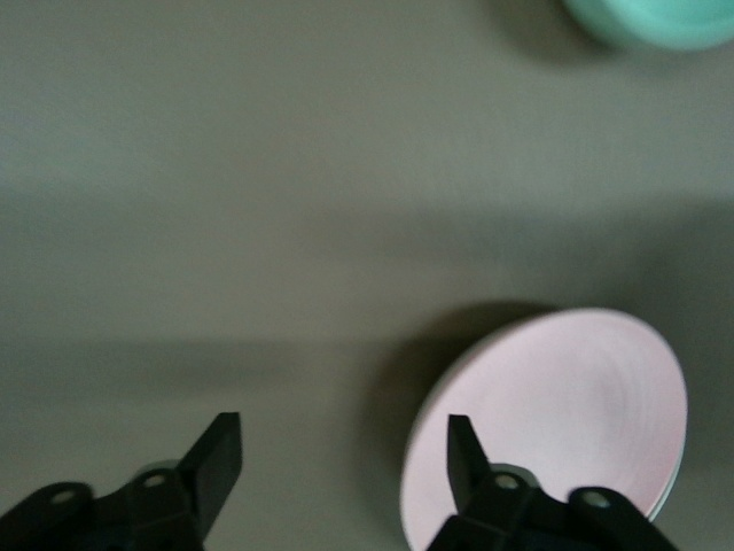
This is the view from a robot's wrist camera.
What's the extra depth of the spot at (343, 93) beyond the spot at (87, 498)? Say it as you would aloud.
Thirteen centimetres.

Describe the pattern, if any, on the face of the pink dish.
plain, with faint streaks

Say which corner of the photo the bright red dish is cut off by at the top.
The dish cut off at the top right corner is mint green, not red.

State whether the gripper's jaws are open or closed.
open

